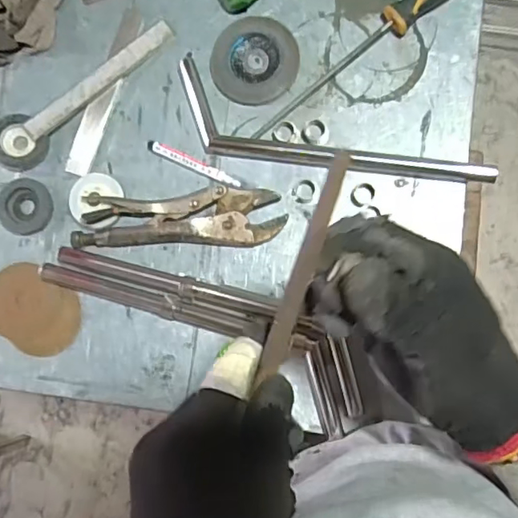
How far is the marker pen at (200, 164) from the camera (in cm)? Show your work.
Opposite edges: (148, 143), (240, 185)
Real span across the line of sight ≈ 10.8 cm
Span in pixels = √((240 − 148)² + (185 − 143)²) = 101 px
Focal length ≈ 530 px
Distance from the camera = focal length × real span ÷ span in pixels = 530 × 10.8 ÷ 101 = 56.7 cm
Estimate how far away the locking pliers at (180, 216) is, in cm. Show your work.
Opposite edges: (82, 216), (288, 216)
Real span across the line of sight ≈ 21.8 cm
Span in pixels = 288 − 82 = 206 px
Distance from the camera = focal length × real span ÷ span in pixels = 530 × 21.8 ÷ 206 = 56.1 cm
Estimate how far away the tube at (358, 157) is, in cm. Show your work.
Opposite edges: (179, 68), (494, 183)
Real span across the line of sight ≈ 35.4 cm
Span in pixels = √((494 − 179)² + (183 − 68)²) = 335 px
Distance from the camera = focal length × real span ÷ span in pixels = 530 × 35.4 ÷ 335 = 56.0 cm
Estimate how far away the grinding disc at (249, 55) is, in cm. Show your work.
Opposite edges: (210, 60), (300, 60)
Real span across the line of sight ≈ 9.8 cm
Span in pixels = 300 − 210 = 90 px
Distance from the camera = focal length × real span ÷ span in pixels = 530 × 9.8 ÷ 90 = 57.7 cm
